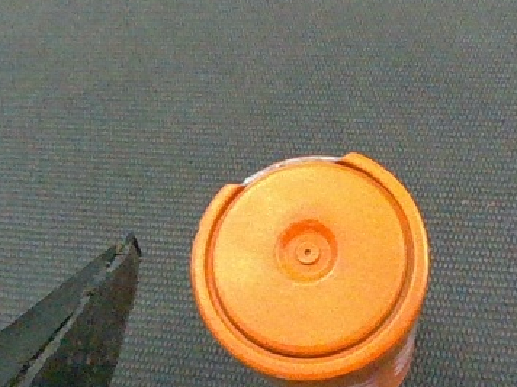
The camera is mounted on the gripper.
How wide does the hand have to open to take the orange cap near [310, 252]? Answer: 4.6 centimeters
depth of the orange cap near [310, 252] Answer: 11.3 centimeters
